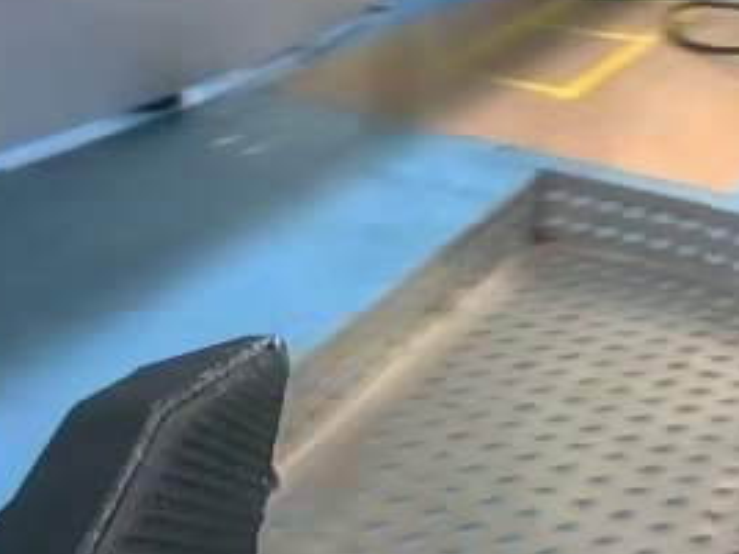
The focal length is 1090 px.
1. Report the point-to-point distance between the surface at x=354, y=177 and the surface at x=260, y=108.
1. 13.4cm 2. 2.2cm 3. 4.0cm 4. 7.3cm
1
2. Report the point-to-point distance between the surface at x=619, y=89 and the surface at x=494, y=538.
1. 73.3cm 2. 46.9cm
2
3. Report the point-to-point distance between the surface at x=321, y=194 and the surface at x=541, y=356.
1. 6.4cm 2. 11.3cm 3. 20.3cm 4. 3.6cm
3
4. depth of the surface at x=354, y=177
1. 16.0cm 2. 128.0cm 3. 64.0cm 4. 32.0cm
3
